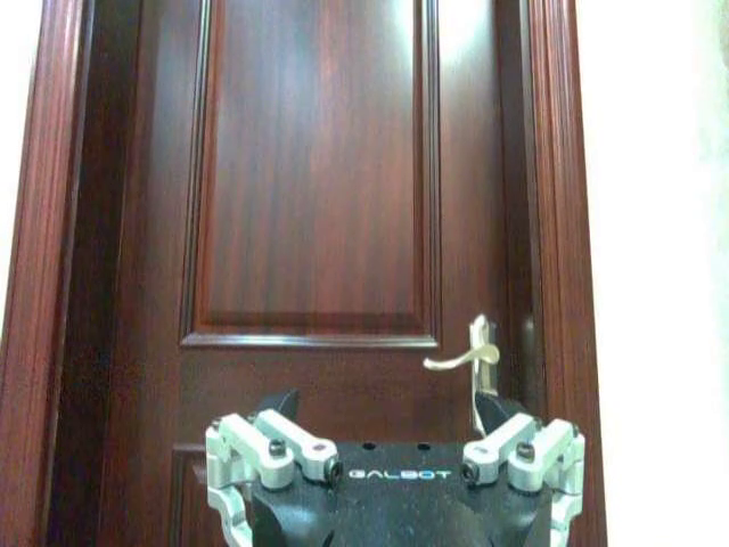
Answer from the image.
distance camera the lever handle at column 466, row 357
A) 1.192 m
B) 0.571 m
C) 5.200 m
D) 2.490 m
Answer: B)
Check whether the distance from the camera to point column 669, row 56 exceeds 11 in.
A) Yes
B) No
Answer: A)
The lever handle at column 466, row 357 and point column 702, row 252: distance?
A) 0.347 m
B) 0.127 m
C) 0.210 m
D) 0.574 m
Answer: A)
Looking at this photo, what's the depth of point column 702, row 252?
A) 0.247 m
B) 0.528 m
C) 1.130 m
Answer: B)
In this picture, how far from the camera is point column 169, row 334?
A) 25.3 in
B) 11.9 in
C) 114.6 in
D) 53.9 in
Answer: A)
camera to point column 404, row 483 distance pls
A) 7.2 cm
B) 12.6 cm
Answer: B)
